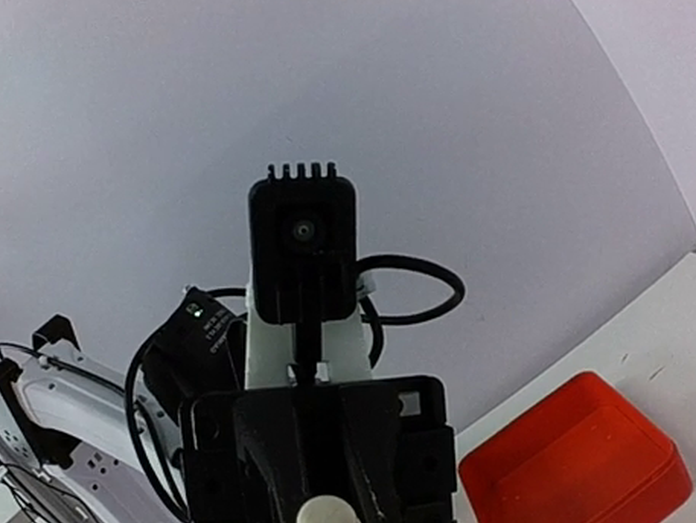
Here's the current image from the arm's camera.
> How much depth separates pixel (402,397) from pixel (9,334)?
17.2 in
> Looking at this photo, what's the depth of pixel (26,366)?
14.2 in
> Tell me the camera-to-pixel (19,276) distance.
24.3 in
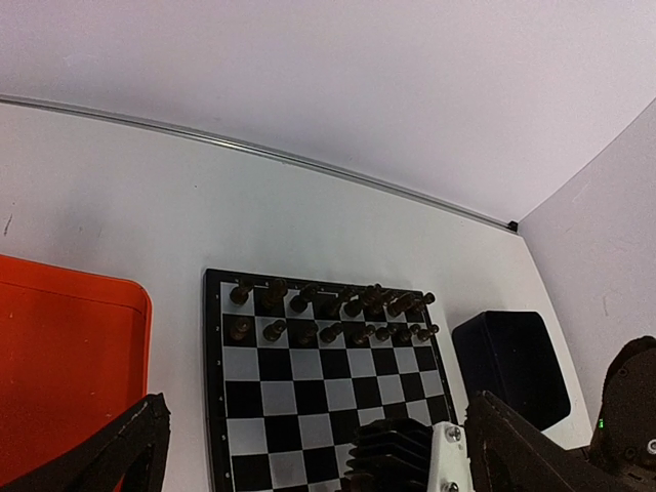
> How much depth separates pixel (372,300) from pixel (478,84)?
4.7 in
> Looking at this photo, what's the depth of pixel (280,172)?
18.9 in
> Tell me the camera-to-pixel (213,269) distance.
13.7 in
